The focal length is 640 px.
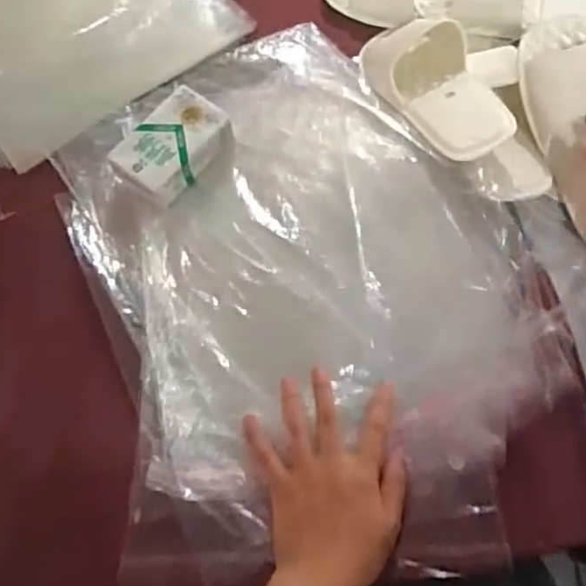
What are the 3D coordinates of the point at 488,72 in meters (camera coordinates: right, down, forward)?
(0.194, -0.219, 0.597)

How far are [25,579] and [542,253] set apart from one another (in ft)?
1.648

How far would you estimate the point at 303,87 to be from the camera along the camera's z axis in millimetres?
639

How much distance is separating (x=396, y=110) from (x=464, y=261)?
16.9cm

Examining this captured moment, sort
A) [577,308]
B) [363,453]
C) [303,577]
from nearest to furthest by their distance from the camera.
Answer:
[303,577] < [363,453] < [577,308]

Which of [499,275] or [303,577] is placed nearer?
[303,577]

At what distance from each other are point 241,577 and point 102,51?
535mm

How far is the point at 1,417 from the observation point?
561mm

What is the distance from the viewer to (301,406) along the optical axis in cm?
53.4

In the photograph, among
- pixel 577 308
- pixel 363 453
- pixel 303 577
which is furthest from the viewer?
pixel 577 308

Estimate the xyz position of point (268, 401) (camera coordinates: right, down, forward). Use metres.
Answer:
(-0.018, 0.085, 0.537)

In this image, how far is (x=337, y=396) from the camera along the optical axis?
53.4 cm

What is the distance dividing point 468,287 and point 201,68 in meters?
0.374

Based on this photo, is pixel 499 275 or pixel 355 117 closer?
pixel 499 275

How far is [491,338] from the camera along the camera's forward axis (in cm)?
52.3

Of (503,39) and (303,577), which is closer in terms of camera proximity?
(303,577)

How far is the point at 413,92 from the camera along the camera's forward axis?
24.02 inches

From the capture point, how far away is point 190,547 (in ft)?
1.653

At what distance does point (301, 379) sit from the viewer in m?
0.540

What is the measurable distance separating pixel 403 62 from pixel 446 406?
35.7 centimetres

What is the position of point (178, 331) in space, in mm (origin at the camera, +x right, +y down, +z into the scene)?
(-95, 29, 556)

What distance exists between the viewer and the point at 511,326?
1.700 ft

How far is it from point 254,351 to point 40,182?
0.289 m
